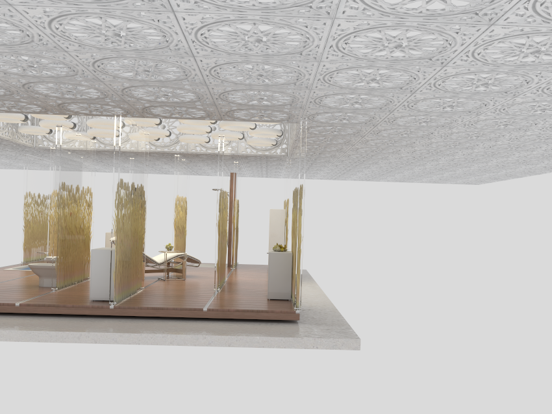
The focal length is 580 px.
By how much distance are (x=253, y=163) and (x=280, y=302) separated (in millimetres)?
8258

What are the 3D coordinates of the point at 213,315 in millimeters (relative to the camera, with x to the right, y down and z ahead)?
(-840, 1458, 7689)

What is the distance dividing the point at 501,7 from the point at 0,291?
7924mm

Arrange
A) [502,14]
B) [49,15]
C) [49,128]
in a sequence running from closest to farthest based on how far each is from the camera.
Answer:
[502,14] → [49,15] → [49,128]

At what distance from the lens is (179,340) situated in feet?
22.2

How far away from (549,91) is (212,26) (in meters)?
4.09

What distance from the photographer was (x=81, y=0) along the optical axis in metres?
4.32

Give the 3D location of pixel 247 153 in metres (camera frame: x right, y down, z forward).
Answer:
(-0.71, -1.31, 14.19)

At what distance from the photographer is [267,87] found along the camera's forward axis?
6917mm

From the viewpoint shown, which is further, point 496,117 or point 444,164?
point 444,164

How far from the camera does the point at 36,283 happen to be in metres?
9.99

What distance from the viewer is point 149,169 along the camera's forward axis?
756 inches

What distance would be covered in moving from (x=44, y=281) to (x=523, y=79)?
7.75 meters

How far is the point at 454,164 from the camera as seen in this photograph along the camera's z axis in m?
14.7

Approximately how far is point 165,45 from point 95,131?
7.93 metres

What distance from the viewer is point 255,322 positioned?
7684mm

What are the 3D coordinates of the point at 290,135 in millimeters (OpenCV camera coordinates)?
(340, -1667, 13448)

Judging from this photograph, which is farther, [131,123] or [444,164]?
[444,164]

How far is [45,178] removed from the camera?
15.0 metres

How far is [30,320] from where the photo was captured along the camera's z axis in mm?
7360

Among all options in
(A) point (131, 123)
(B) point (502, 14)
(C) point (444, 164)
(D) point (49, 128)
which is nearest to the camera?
(B) point (502, 14)

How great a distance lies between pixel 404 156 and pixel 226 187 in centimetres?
497

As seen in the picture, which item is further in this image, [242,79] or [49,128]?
[49,128]
